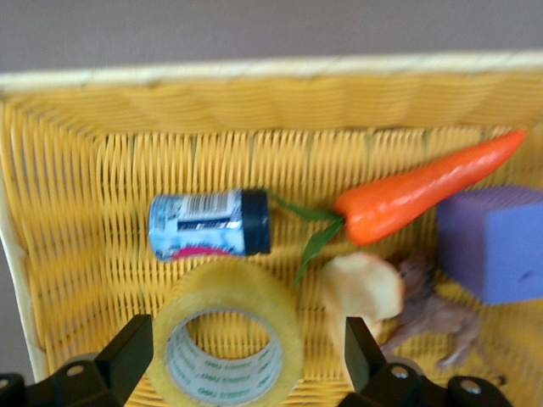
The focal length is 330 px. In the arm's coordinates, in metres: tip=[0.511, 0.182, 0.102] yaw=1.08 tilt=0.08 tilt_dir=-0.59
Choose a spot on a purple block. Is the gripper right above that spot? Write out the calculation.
Purple block: at (489, 228)
Going straight down, the gripper lands at: (259, 253)
Gap right in the picture ≈ 0.143 m
Gap up in the picture ≈ 0.036 m
Picture right, in the arm's axes = (cos(yaw), sin(yaw)) = (cos(1.08), sin(1.08)) = (0.471, 0.882)
Picture up, in the arm's axes = (-sin(yaw), cos(yaw)) = (-0.882, 0.471)
Move = gap right × picture right + gap up × picture up = 0.143 × (0.471, 0.882) + 0.036 × (-0.882, 0.471) = (0.036, 0.143) m
New position = tip + move = (0.511, 0.182) + (0.036, 0.143) = (0.547, 0.325) m
Length of the move = √(0.036² + 0.143²) = 0.147 m
Lined up (within 0.02 m)? 0.147 ≥ 0.02, so no
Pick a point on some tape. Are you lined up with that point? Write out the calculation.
Tape: at (187, 376)
Going straight down, the gripper lands at: (259, 253)
Gap right in the picture ≈ -0.057 m
Gap up in the picture ≈ -0.087 m
Picture right, in the arm's axes = (cos(yaw), sin(yaw)) = (cos(1.08), sin(1.08)) = (0.471, 0.882)
Picture up, in the arm's axes = (-sin(yaw), cos(yaw)) = (-0.882, 0.471)
Move = gap right × picture right + gap up × picture up = -0.057 × (0.471, 0.882) + (-0.087) × (-0.882, 0.471) = (0.050, -0.091) m
New position = tip + move = (0.511, 0.182) + (0.050, -0.091) = (0.561, 0.091) m
Length of the move = √(0.050² + (-0.091)²) = 0.104 m
Lined up (within 0.02 m)? 0.104 ≥ 0.02, so no
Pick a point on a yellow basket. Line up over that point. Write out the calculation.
Yellow basket: at (95, 142)
Going straight down, the gripper lands at: (259, 253)
Gap right in the picture ≈ -0.119 m
Gap up in the picture ≈ 0.091 m
Picture right, in the arm's axes = (cos(yaw), sin(yaw)) = (cos(1.08), sin(1.08)) = (0.471, 0.882)
Picture up, in the arm's axes = (-sin(yaw), cos(yaw)) = (-0.882, 0.471)
Move = gap right × picture right + gap up × picture up = -0.119 × (0.471, 0.882) + 0.091 × (-0.882, 0.471) = (-0.136, -0.062) m
New position = tip + move = (0.511, 0.182) + (-0.136, -0.062) = (0.375, 0.120) m
Length of the move = √((-0.136)² + (-0.062)²) = 0.149 m
Lined up to begin with (within 0.02 m)? 0.149 ≥ 0.02, so no
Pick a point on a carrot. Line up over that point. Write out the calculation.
Carrot: at (374, 209)
Going straight down, the gripper lands at: (259, 253)
Gap right in the picture ≈ 0.079 m
Gap up in the picture ≈ 0.042 m
Picture right, in the arm's axes = (cos(yaw), sin(yaw)) = (cos(1.08), sin(1.08)) = (0.471, 0.882)
Picture up, in the arm's axes = (-sin(yaw), cos(yaw)) = (-0.882, 0.471)
Move = gap right × picture right + gap up × picture up = 0.079 × (0.471, 0.882) + 0.042 × (-0.882, 0.471) = (0.000, 0.089) m
New position = tip + move = (0.511, 0.182) + (0.000, 0.089) = (0.511, 0.271) m
Length of the move = √(0.000² + 0.089²) = 0.089 m
Lined up to begin with (within 0.02 m)? 0.089 ≥ 0.02, so no
